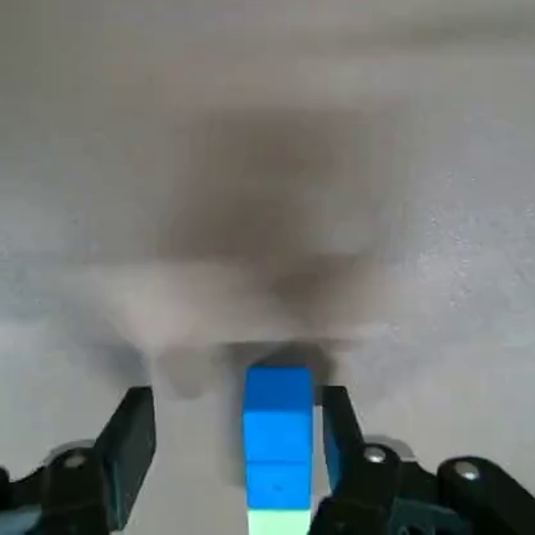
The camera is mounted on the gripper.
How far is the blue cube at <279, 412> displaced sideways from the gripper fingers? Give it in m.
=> It comes to 0.011 m to the right.
